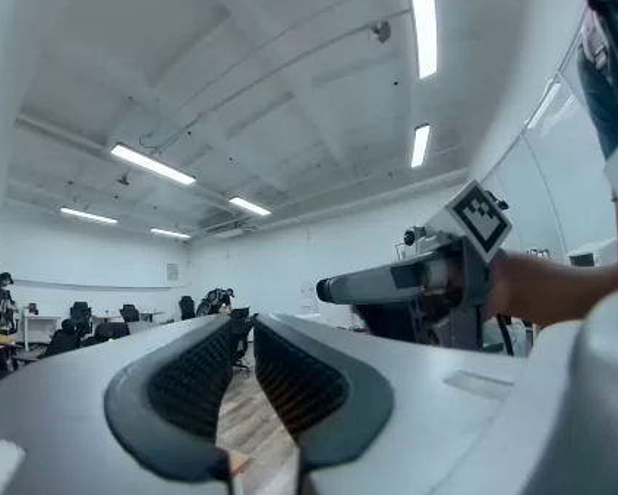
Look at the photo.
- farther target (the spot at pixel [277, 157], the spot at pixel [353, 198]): The spot at pixel [353, 198]
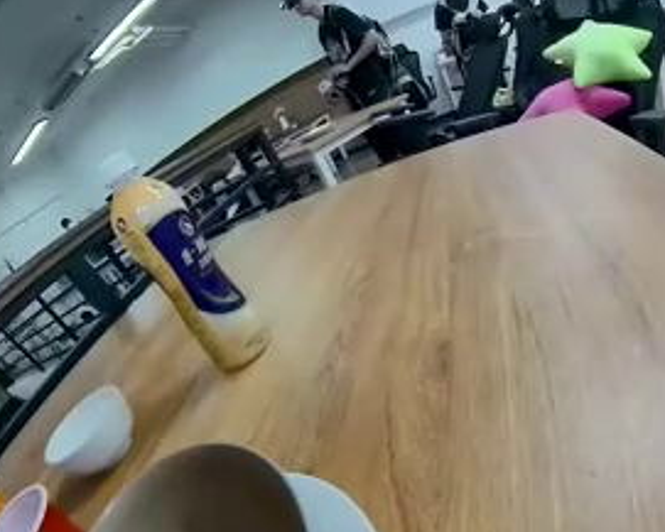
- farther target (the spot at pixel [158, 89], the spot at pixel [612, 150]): The spot at pixel [158, 89]
